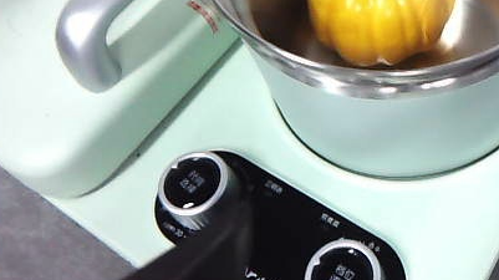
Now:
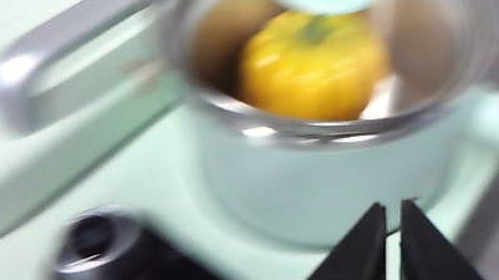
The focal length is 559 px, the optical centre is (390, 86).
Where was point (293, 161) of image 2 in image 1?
[372, 107]
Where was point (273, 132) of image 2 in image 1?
[350, 83]
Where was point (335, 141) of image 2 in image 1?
[420, 87]
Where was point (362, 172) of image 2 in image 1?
[446, 112]
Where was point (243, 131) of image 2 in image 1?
[316, 78]
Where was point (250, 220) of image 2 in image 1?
[333, 158]
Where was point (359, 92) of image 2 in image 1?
[435, 18]
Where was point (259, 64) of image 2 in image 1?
out of view
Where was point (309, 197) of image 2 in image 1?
[391, 138]
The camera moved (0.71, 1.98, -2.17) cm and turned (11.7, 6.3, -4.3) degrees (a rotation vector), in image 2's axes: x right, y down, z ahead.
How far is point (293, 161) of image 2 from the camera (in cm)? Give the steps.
In image 1: (372, 107)
Lens distortion: small
With the camera's turn undone = (372, 107) rotated by (-11.7, -6.3, 4.3) degrees = (302, 221)
Parallax in y = 221 − 161 = 60 px
Pixels from centre = 221 − 86 = 135 px
Depth = (focal length × move down − pixels from centre × move ahead) / parallax = (559 × 1.98 − 135 × (-2.17)) / 60 = (1106.82 − (-292.95)) / 60 = 1399.77 / 60 = 23.3 cm
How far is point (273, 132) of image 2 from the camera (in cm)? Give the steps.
In image 1: (350, 83)
Lens distortion: small
With the camera's turn undone = (350, 83) rotated by (-11.7, -6.3, 4.3) degrees = (282, 194)
Parallax in y = 194 − 132 = 62 px
Pixels from centre = 194 − 86 = 108 px
Depth = (focal length × move down − pixels from centre × move ahead) / parallax = (559 × 1.98 − 108 × (-2.17)) / 62 = (1106.82 − (-234.36)) / 62 = 1341.18 / 62 = 21.6 cm
